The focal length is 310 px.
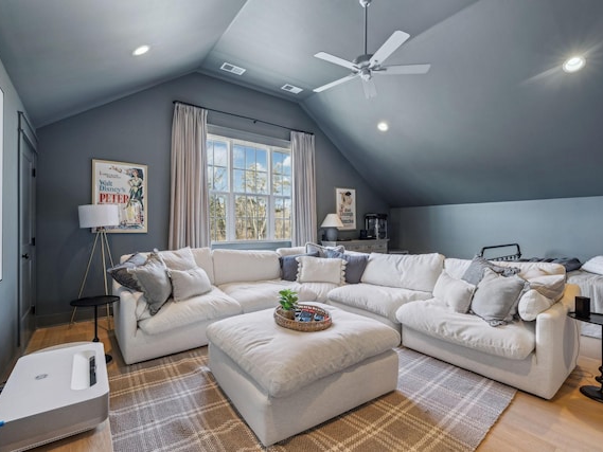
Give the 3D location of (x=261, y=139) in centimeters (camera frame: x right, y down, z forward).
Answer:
(-69, -148, 522)

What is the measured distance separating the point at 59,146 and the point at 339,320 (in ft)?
12.2

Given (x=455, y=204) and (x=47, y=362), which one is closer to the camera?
(x=47, y=362)

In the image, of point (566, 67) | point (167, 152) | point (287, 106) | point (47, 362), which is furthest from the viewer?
point (287, 106)

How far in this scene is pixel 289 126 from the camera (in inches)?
219

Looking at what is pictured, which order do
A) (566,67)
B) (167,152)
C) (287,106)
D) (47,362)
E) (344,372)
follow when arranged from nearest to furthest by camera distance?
(47,362), (344,372), (566,67), (167,152), (287,106)

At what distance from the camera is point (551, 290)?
2291 millimetres

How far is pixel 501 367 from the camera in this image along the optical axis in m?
2.25

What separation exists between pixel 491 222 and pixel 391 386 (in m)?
4.59

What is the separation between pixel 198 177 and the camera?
4.39 meters

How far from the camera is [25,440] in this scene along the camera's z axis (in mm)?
993

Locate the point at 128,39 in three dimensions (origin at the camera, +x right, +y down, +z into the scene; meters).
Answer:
(-1.46, -1.57, 2.54)

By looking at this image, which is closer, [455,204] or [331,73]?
[331,73]

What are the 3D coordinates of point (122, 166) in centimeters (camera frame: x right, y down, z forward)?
(-232, -77, 388)

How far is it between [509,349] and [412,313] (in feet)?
2.42

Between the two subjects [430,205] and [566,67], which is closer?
[566,67]

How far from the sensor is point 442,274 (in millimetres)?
3106

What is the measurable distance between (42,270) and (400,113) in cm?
520

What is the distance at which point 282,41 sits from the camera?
375cm

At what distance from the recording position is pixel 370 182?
6.78 metres

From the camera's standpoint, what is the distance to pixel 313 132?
5.92m

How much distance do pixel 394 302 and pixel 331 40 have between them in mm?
3063

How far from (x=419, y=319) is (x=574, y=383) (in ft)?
3.59
